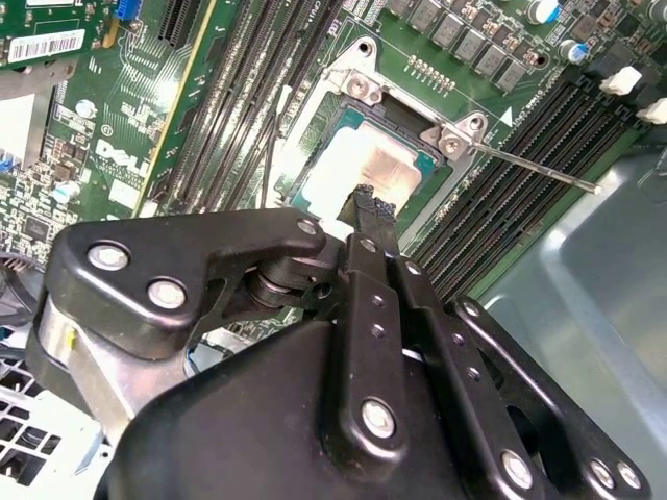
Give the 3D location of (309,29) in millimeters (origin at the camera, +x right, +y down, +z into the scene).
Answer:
(-9, -85, 159)

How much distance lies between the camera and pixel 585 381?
0.148 metres

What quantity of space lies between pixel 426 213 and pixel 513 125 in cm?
5.3

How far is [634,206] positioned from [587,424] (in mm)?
114

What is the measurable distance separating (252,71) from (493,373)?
14.1 cm

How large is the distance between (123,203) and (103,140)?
1.27 inches

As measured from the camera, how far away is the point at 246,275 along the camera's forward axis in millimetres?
110

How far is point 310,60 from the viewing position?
0.165m

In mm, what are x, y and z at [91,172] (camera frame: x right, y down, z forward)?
(-116, -36, 197)

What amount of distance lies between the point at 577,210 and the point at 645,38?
0.072 meters

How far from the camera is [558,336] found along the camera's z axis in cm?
16.7

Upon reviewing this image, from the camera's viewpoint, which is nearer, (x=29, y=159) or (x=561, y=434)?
(x=561, y=434)

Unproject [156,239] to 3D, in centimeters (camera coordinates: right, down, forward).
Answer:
(-3.3, -0.2, 7.9)

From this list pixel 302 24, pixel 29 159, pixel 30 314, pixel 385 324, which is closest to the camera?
pixel 385 324

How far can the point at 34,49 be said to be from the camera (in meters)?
0.120

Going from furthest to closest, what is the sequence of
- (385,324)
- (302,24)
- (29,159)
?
(29,159) → (302,24) → (385,324)

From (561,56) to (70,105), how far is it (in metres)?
0.207

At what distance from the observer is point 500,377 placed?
10.6 centimetres

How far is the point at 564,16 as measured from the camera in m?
0.152

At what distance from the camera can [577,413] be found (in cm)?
9.6

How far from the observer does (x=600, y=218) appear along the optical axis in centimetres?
18.0

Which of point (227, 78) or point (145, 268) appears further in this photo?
point (227, 78)
